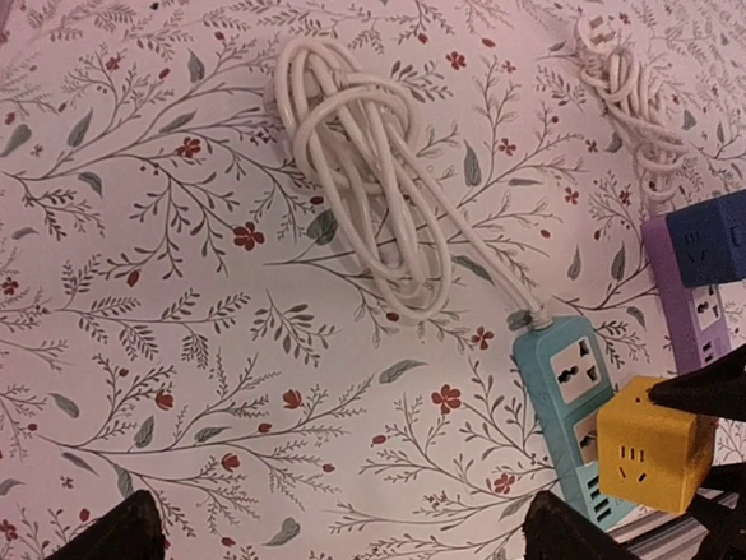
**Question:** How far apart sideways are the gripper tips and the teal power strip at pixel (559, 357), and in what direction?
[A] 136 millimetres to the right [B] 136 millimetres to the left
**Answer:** [A]

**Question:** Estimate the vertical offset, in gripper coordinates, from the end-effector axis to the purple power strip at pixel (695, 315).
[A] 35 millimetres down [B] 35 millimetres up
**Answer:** [A]

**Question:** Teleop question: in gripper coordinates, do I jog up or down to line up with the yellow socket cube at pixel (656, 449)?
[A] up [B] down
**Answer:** [B]

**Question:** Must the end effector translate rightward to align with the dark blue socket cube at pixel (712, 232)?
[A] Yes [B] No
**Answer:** [A]

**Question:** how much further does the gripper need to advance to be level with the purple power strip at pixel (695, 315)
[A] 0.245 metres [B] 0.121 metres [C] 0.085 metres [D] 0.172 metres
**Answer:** [D]

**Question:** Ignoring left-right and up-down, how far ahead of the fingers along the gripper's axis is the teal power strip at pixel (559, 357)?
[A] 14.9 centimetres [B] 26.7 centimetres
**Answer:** [A]

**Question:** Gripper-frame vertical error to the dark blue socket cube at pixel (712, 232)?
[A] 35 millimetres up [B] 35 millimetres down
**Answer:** [A]

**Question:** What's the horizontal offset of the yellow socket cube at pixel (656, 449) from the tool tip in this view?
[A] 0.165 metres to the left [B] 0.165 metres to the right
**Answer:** [B]

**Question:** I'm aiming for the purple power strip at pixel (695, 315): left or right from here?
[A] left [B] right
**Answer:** [B]

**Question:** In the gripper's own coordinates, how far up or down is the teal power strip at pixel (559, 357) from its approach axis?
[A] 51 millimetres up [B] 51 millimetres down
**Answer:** [B]

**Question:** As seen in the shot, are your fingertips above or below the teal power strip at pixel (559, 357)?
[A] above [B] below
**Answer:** [B]

